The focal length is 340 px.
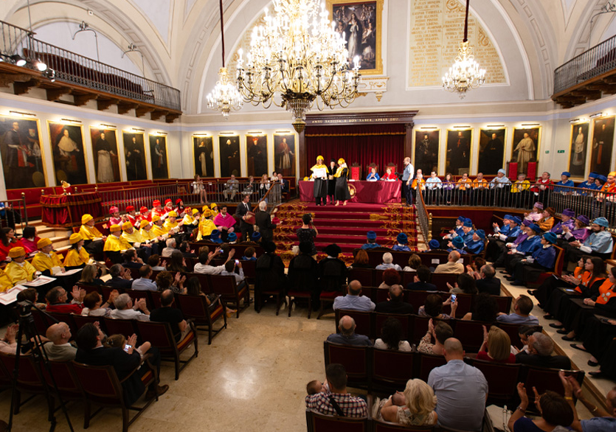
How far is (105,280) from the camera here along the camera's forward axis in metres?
7.83

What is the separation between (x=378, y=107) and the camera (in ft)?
51.0

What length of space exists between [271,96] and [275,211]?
4.73m

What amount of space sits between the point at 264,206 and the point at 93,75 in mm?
9615

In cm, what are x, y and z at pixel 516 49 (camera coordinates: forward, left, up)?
(1420, -881, 704)

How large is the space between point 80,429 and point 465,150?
52.0ft

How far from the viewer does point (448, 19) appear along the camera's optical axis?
14498mm

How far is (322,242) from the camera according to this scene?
10.1m

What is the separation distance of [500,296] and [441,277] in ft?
3.78

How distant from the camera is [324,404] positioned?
266 cm

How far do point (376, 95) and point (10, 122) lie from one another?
13534mm

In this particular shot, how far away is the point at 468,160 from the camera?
1515 cm

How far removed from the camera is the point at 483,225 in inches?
467

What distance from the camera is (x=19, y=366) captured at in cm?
353

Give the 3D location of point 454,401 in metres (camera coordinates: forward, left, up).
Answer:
(2.71, -1.18, -1.50)

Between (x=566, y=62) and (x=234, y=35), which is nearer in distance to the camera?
(x=566, y=62)

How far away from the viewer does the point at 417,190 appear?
11.0 meters

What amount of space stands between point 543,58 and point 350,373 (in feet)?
53.0

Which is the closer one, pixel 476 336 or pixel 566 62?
pixel 476 336

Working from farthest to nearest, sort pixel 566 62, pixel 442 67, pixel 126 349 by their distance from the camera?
1. pixel 442 67
2. pixel 566 62
3. pixel 126 349

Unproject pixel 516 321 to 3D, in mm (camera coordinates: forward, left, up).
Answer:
(4051, -2522, -1275)

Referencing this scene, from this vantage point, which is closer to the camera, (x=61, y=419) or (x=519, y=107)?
(x=61, y=419)

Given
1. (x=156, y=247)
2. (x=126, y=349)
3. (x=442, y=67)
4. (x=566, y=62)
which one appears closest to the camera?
(x=126, y=349)
